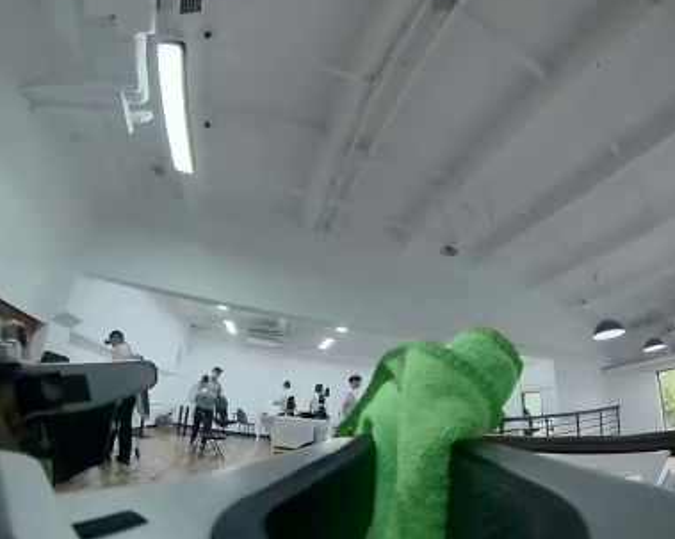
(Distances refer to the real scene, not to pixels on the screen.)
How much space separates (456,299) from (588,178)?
259.0cm

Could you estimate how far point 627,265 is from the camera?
2.859 metres

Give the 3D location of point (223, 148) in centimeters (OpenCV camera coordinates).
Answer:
(-125.4, -130.3, 281.3)

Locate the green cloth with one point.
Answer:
[453,376]

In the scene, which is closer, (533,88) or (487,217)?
(533,88)

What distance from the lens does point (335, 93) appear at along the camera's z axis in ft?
7.091

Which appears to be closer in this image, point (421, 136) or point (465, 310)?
point (421, 136)

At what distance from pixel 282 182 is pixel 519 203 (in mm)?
2975

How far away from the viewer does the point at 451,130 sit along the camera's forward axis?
234.0 cm

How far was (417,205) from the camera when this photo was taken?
3316 millimetres

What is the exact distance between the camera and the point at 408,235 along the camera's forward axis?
375.2 centimetres

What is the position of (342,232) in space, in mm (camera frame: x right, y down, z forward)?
(70, -545, 3916)

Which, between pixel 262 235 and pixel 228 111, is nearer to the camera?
pixel 228 111

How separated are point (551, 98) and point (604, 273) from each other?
3.571 m

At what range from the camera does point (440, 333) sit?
3.734 m

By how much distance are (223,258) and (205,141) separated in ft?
4.532

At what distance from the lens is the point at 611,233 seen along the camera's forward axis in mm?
2667

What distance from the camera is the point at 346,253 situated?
12.535 ft
